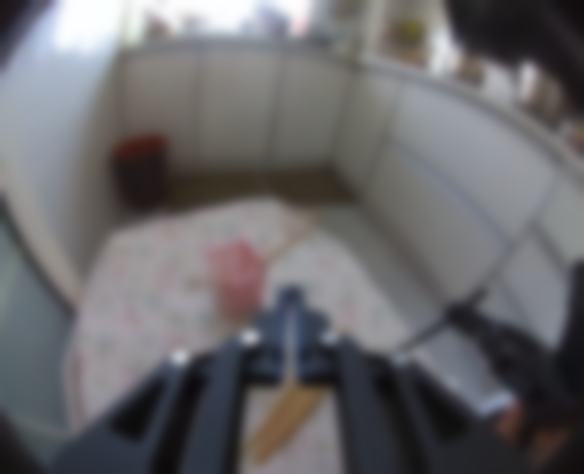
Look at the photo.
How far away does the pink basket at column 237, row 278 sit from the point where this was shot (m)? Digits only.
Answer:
0.296
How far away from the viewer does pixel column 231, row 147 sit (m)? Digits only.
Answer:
1.104
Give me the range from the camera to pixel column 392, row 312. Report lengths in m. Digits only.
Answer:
0.408
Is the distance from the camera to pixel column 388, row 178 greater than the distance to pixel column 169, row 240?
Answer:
yes
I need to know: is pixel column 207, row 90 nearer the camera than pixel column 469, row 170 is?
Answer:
no
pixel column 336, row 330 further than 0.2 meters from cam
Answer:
yes
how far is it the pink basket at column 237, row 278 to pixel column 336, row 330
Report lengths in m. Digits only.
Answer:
0.199
